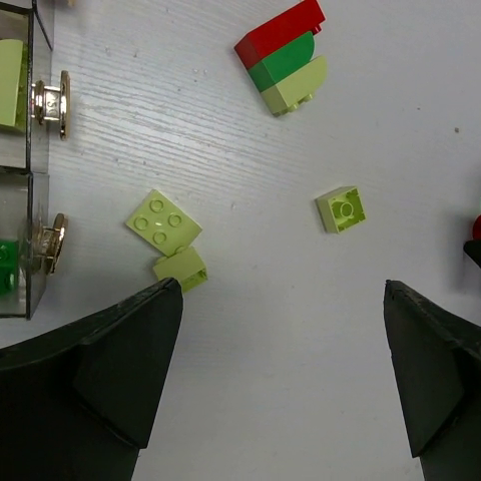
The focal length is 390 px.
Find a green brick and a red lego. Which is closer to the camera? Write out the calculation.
Green brick: at (341, 210), depth ~ 33.7 cm
Red lego: at (304, 19), depth ~ 28.8 cm
Comparison: 28.8 < 33.7
Answer: red lego
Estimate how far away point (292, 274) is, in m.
0.349
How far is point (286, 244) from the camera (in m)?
0.342
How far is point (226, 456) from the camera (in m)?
0.346
